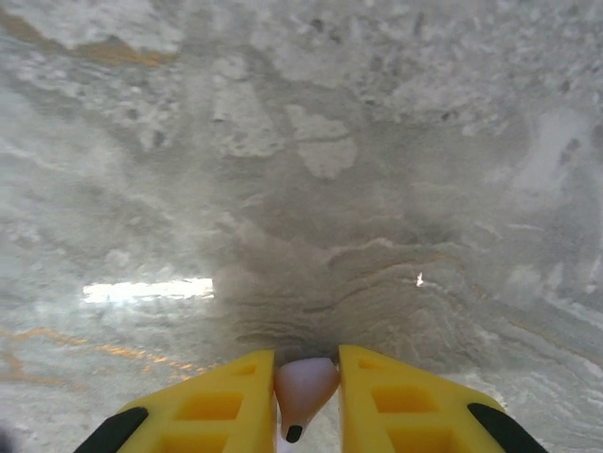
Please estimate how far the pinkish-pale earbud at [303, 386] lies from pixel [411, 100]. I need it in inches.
2.6 inches
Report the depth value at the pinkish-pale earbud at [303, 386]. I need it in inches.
3.4 inches
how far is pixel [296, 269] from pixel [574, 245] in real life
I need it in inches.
2.5 inches
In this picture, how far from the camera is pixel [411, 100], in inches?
2.8 inches
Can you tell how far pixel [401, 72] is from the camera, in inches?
2.8 inches
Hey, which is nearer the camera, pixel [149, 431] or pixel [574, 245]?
pixel [149, 431]
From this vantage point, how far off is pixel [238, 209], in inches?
3.2 inches
